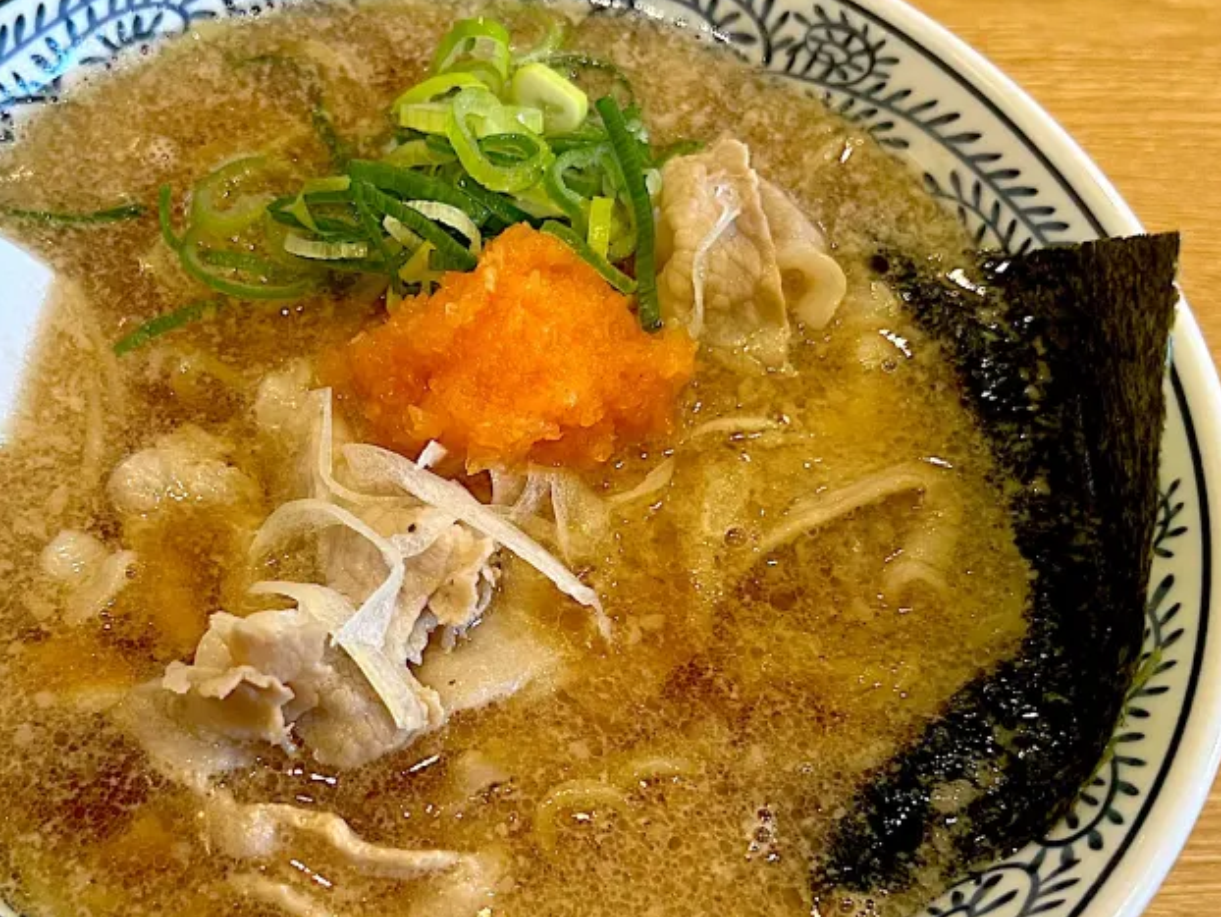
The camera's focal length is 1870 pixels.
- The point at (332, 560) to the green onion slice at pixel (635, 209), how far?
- about 71 mm
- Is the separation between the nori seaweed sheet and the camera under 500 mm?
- yes
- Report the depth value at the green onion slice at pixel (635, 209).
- about 270 mm
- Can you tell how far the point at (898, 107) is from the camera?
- about 282 mm
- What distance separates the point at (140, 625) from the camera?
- about 245 mm
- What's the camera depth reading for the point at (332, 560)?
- about 244 mm
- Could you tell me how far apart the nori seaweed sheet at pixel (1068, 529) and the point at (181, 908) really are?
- about 128 mm
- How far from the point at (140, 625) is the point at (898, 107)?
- about 138 mm
